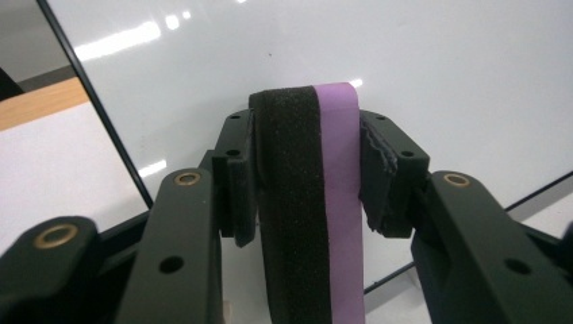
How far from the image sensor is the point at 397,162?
0.08 metres

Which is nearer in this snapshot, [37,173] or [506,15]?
[506,15]

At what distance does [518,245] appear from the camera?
56 millimetres

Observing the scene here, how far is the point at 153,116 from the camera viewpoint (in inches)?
4.60

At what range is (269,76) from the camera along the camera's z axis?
0.13 meters

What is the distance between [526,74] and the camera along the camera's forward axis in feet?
0.55

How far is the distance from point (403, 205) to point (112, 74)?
112 millimetres

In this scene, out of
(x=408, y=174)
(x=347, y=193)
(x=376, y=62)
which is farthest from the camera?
(x=376, y=62)

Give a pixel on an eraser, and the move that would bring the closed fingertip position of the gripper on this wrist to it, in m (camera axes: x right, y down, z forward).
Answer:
(311, 203), offset (0.004, 0.018, -0.008)

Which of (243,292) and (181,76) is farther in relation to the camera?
(243,292)

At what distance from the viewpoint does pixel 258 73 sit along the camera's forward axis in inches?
4.96

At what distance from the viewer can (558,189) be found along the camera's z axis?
0.703 feet

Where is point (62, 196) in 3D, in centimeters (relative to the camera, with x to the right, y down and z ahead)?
(-19.2, 2.9, 24.9)

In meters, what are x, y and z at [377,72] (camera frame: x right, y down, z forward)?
(0.044, -0.044, 0.142)

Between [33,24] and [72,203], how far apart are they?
125.3 cm

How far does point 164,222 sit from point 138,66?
78 millimetres

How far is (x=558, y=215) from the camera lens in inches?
8.02

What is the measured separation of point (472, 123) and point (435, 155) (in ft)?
0.10
